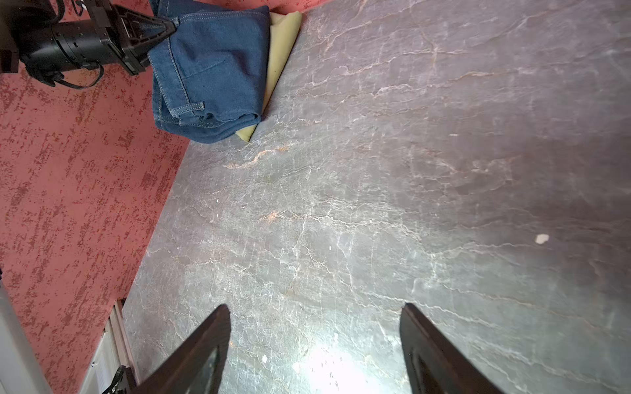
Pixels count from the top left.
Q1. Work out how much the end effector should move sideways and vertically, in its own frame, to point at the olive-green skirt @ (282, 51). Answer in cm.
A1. 5.6 cm left / 12.3 cm up

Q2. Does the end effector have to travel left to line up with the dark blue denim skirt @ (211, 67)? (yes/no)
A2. yes

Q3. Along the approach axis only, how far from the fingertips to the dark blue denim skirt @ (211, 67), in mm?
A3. around 376 mm

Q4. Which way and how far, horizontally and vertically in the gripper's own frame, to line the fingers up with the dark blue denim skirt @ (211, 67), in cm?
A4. 18.0 cm left / 9.8 cm up

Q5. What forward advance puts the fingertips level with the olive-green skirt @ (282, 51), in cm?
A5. around 39.4 cm

